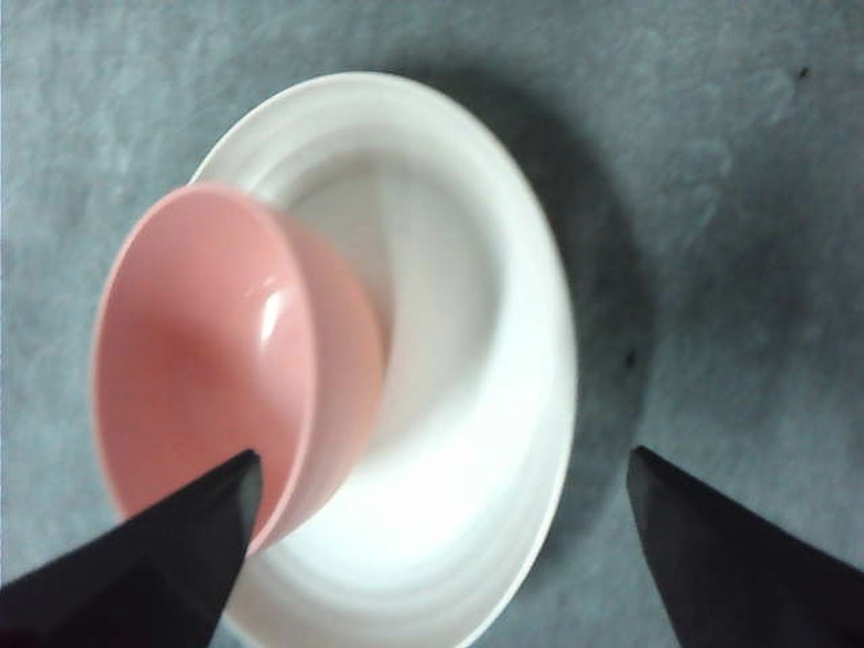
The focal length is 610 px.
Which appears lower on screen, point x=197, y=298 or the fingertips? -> the fingertips
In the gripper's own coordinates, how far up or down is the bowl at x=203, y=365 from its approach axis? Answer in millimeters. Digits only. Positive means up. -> -37
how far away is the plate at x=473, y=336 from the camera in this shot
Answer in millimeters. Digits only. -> 201
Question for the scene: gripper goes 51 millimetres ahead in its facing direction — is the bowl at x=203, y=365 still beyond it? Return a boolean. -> true
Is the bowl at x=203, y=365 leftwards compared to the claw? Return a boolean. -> true
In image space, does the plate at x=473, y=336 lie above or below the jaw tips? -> above
